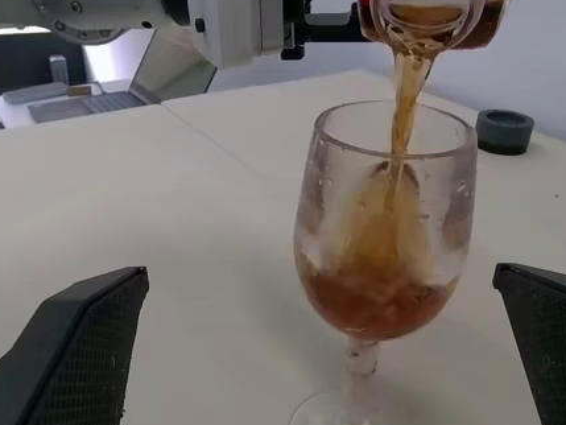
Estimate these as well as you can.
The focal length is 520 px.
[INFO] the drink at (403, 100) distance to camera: 0.194 m
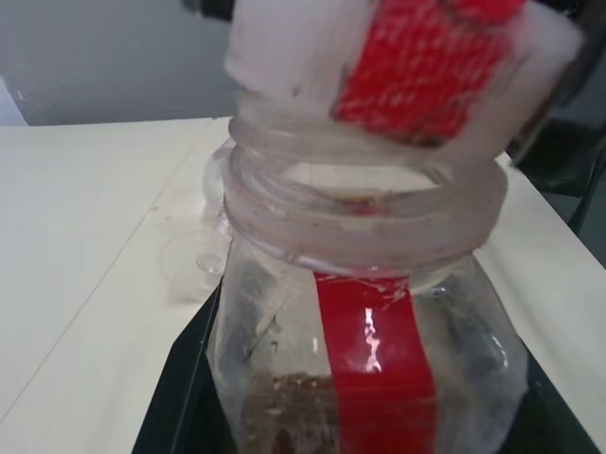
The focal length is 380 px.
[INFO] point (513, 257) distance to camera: 0.330 m
